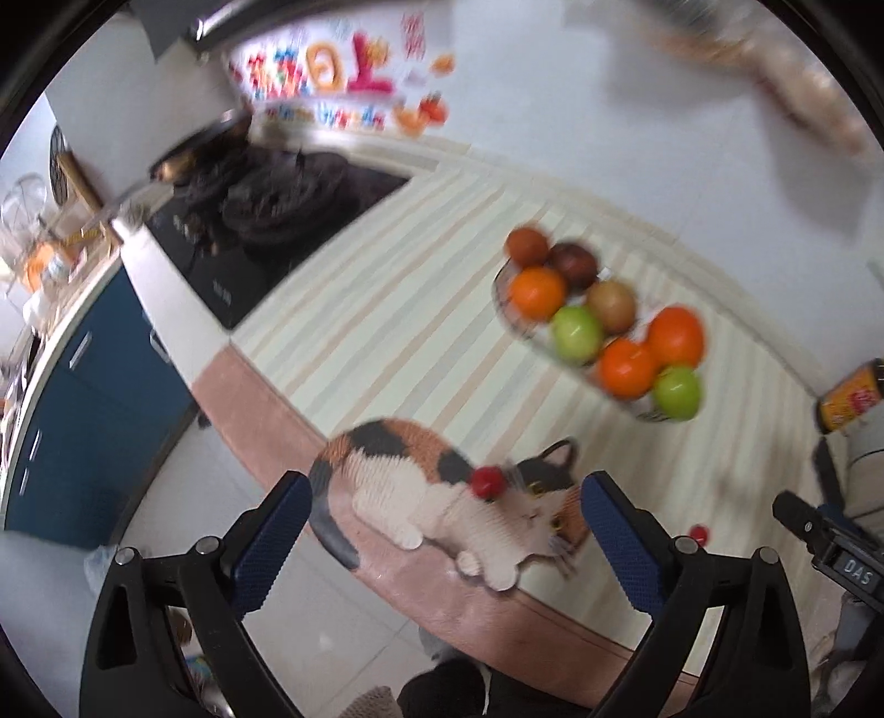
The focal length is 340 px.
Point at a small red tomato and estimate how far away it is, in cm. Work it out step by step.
Position in the image: (486, 482)
Edges: (471, 490), (504, 474)
Apparent size = √((504 - 471)² + (490 - 474)²) = 37 px
True size ≈ 3.3 cm
Distance = focal length · true size / apparent size = 340 · 3.3 / 37 = 30.3 cm
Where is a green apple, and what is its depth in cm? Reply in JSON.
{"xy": [578, 335], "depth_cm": 31.6}
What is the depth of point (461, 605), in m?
0.261
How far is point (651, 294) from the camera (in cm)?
40.5
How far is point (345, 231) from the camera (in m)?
0.474
